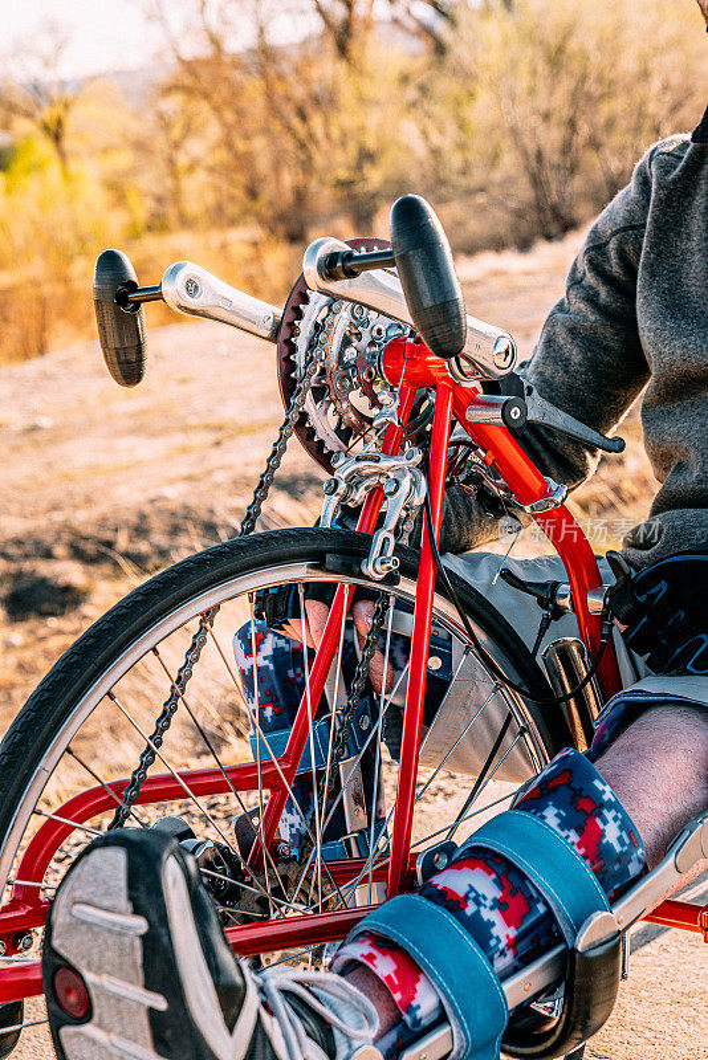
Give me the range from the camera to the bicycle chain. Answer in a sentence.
The bicycle chain appears at a camera distance of 1.38 m.

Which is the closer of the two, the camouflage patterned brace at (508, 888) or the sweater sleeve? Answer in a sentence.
Of the camouflage patterned brace at (508, 888) and the sweater sleeve, nearest the camera position is the camouflage patterned brace.

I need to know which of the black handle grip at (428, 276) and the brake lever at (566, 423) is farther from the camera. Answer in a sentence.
Of the black handle grip at (428, 276) and the brake lever at (566, 423), the one with the larger depth is the brake lever.

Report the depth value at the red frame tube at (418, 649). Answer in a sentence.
The red frame tube at (418, 649) appears at a camera distance of 1.39 m.

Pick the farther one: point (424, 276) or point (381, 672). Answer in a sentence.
Of the two, point (424, 276) and point (381, 672), the farther is point (381, 672).

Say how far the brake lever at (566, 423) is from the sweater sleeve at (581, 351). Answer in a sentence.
Going straight from the brake lever at (566, 423) to the sweater sleeve at (581, 351) covers 0.18 m.

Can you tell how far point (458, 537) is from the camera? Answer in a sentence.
Seen from the camera, point (458, 537) lies at a depth of 1.72 m.

